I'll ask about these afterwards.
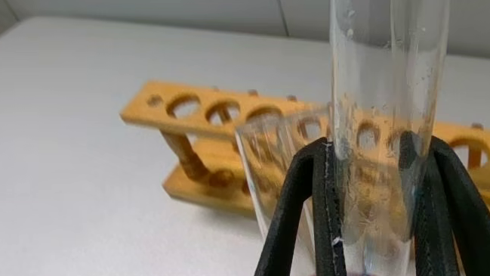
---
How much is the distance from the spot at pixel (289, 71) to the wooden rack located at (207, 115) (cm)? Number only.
18.7

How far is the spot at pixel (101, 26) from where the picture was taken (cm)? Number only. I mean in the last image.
64.8

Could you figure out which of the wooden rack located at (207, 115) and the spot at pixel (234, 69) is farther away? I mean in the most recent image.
spot at pixel (234, 69)

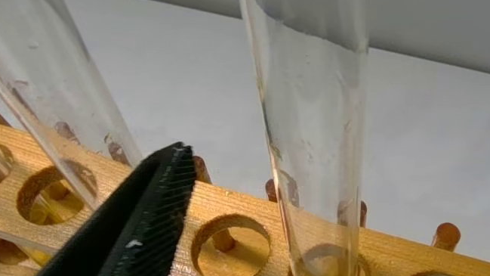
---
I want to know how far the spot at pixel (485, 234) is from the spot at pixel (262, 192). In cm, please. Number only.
11.4

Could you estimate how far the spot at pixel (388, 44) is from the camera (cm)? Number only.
31.7

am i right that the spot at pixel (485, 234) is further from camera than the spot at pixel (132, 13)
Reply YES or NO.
NO

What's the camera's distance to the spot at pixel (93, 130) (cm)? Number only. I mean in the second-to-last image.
48.7

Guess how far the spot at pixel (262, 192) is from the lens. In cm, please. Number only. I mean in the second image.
25.7

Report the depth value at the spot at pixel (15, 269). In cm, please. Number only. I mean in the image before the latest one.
37.8

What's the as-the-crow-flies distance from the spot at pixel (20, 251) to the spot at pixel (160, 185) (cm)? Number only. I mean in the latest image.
16.2

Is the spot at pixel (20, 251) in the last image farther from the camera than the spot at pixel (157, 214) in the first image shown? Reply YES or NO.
NO

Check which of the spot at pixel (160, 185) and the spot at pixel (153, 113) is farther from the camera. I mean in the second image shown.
spot at pixel (153, 113)

